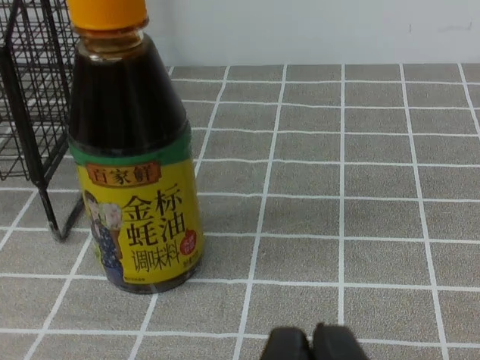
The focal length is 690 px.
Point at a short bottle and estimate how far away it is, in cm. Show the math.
Position in the image: (127, 114)
Edge pixels: (69, 110), (176, 94)
Apparent span = √((176 − 69)² + (110 − 94)²) = 108 px
True span ≈ 5.0 cm
Depth = focal length × true span / apparent span = 690 × 5.0 / 108 = 31.9 cm
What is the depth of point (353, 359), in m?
0.100
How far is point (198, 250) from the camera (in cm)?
38.1
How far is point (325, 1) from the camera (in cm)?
58.6
